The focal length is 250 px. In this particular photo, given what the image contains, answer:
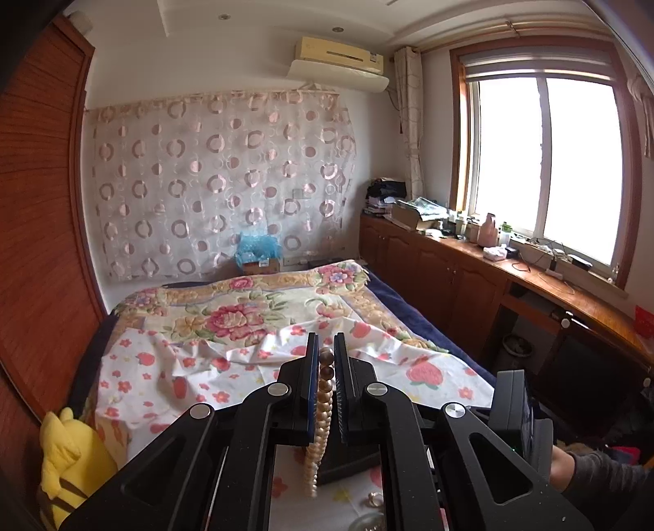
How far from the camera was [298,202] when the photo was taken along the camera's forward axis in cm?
205.5

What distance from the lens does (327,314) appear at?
3.802ft

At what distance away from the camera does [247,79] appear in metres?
1.47

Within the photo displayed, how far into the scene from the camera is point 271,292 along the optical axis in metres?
1.32

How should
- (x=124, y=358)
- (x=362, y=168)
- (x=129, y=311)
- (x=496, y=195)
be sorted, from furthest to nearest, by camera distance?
1. (x=362, y=168)
2. (x=496, y=195)
3. (x=129, y=311)
4. (x=124, y=358)

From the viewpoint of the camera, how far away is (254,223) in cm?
200.3

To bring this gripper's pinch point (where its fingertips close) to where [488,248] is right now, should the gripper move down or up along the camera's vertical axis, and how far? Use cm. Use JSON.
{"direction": "up", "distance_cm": 21.1}

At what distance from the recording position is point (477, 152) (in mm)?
1582

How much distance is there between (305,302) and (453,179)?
154.2 centimetres

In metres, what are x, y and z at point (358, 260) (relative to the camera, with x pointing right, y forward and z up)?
(0.302, 2.384, 0.164)

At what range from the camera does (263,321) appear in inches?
42.63

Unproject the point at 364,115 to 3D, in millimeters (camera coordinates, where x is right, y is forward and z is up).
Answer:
(350, 1958, 1504)

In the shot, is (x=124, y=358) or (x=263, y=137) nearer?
(x=124, y=358)

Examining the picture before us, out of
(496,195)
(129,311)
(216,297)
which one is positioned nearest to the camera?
(129,311)

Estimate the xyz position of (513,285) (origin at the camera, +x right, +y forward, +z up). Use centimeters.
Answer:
(101.1, 109.1, -4.1)

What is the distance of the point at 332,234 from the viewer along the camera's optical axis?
89.64 inches

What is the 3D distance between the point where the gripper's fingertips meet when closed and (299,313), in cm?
104.5

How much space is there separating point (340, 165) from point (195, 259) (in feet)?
4.81

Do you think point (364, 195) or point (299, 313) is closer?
point (299, 313)

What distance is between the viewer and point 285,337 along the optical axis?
0.98 meters

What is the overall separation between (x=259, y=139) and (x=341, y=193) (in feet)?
2.82

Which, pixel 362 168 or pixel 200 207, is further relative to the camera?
pixel 362 168

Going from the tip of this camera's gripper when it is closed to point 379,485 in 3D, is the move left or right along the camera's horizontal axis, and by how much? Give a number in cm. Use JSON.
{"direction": "right", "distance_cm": 7.4}

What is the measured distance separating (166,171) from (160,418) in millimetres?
1730

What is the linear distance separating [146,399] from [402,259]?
6.076 ft

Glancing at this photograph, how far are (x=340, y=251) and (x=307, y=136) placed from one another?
1111 millimetres

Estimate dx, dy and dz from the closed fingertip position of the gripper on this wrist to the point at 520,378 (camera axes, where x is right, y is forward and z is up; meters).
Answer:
(0.171, 0.029, -0.054)
